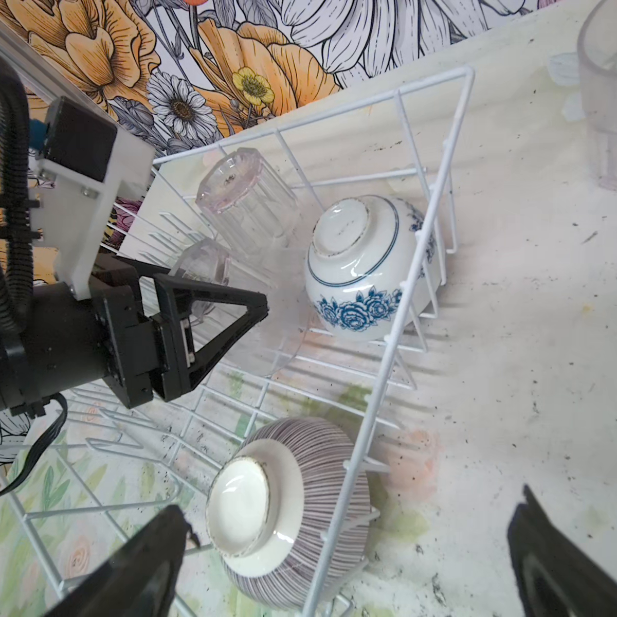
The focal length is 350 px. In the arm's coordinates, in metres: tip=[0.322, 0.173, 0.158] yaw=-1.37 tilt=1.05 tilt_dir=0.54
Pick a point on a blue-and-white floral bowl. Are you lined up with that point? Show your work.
Blue-and-white floral bowl: at (361, 251)
Spot straight below the gripper: (469, 523)
Error right in the picture ≈ -0.027 m
Error up in the picture ≈ 0.150 m
Picture right, in the arm's axes = (cos(yaw), sin(yaw)) = (cos(-1.37), sin(-1.37)) = (0.199, -0.980)
Picture up, in the arm's axes = (-sin(yaw), cos(yaw)) = (0.980, 0.199)
Move = error right × picture right + error up × picture up = -0.027 × (0.199, -0.980) + 0.150 × (0.980, 0.199) = (0.142, 0.056) m
New position = tip + move = (0.322, 0.173) + (0.142, 0.056) = (0.464, 0.229) m
Distance to move = √(0.142² + 0.056²) = 0.153 m
Lined up (within 0.02 m)? 0.153 ≥ 0.02, so no
